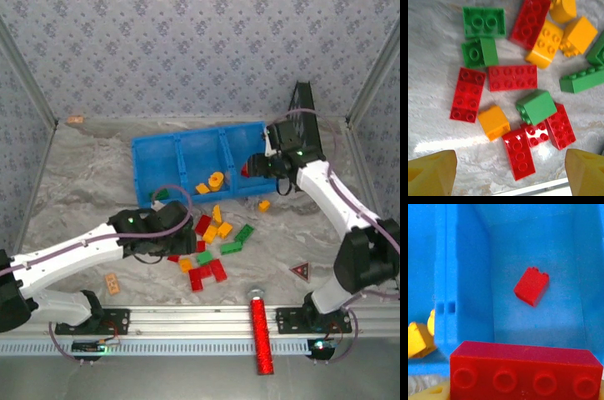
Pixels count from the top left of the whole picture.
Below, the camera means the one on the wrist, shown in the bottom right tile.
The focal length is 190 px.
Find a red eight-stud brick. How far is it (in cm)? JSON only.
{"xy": [525, 385], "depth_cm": 7.3}
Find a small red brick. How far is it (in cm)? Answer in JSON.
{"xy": [531, 286], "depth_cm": 24.1}
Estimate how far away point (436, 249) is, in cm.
18.1
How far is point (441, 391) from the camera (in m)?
0.08
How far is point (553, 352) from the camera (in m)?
0.08
